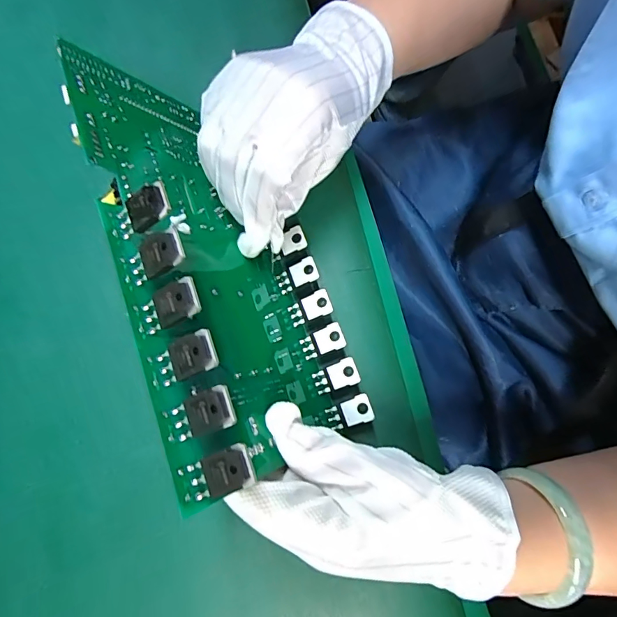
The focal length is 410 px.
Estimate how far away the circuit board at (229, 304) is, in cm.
22.7
